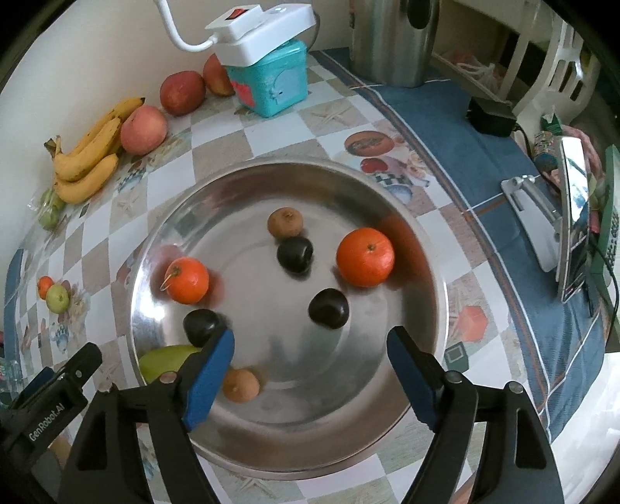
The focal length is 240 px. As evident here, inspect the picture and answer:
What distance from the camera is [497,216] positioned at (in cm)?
18.1

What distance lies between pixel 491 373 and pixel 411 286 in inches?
4.33

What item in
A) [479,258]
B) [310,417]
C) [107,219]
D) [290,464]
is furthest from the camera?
[107,219]

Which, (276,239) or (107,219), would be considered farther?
(107,219)

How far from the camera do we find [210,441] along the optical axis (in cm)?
12.4

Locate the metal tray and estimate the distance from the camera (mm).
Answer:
(388, 427), 114 mm

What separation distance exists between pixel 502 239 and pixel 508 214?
1.46 inches

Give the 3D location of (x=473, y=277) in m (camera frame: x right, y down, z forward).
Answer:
(0.138, 0.009, 0.166)

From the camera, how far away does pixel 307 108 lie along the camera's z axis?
0.801 feet

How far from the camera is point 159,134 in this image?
9.30 inches

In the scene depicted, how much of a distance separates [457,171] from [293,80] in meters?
0.208

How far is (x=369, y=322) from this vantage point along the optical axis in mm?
164

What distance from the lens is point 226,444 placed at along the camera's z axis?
0.126 metres

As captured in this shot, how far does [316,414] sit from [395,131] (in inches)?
11.02

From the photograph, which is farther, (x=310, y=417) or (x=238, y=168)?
(x=238, y=168)

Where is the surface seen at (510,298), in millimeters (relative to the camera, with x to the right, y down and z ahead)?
(181, 28, 156)

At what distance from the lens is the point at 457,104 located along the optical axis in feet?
0.788

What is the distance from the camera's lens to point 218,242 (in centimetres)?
19.4

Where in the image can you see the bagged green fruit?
(50, 211)

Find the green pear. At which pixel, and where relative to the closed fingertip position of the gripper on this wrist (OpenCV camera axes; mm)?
(164,358), offset (-100, 26, 4)
